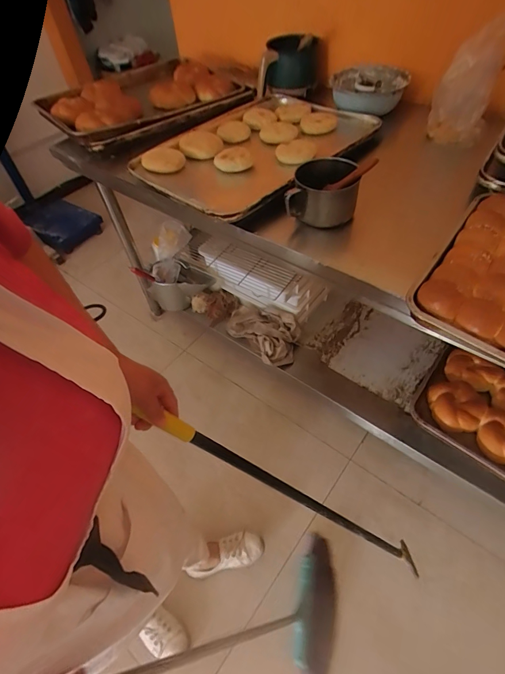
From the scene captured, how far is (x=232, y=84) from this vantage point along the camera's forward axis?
1278mm

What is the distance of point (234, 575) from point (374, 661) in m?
0.40

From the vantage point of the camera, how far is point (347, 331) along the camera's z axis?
4.649ft

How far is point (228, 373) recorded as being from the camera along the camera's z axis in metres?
1.52

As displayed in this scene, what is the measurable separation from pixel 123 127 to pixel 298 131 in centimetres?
50.9

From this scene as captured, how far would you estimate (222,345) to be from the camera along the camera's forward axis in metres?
1.59

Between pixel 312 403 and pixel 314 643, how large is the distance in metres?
0.70

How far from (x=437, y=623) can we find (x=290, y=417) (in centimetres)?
70.0

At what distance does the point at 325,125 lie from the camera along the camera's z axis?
1162 millimetres

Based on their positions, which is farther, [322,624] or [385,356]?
[385,356]

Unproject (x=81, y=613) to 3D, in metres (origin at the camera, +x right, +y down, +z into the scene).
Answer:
(-0.178, 0.287, 0.382)

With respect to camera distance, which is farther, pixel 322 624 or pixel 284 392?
pixel 284 392

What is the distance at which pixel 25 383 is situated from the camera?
0.715ft

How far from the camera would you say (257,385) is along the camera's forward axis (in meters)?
1.48

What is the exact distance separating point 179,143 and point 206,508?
1.06 meters

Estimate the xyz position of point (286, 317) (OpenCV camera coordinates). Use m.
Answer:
(0.126, -0.073, 1.350)

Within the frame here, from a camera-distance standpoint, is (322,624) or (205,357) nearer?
(322,624)

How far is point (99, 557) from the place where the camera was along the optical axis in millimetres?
375

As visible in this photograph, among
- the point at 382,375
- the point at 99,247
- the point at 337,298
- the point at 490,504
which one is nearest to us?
the point at 490,504

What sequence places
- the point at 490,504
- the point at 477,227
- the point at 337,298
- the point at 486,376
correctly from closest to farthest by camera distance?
the point at 477,227
the point at 486,376
the point at 490,504
the point at 337,298

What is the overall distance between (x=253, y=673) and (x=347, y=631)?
257mm

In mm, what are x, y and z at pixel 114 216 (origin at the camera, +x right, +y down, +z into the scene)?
(-472, -411, 1263)

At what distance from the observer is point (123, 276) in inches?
86.55
